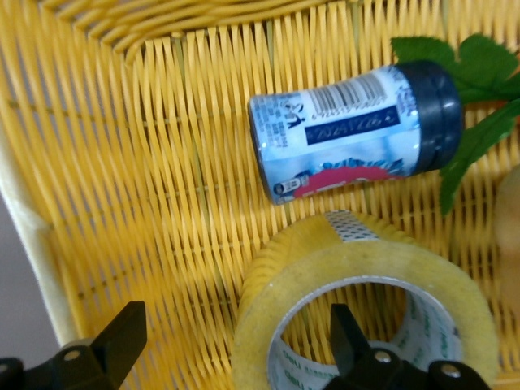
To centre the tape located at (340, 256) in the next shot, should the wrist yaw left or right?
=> Right
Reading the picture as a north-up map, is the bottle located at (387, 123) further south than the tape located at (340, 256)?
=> No
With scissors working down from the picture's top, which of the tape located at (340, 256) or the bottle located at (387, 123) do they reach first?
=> The bottle
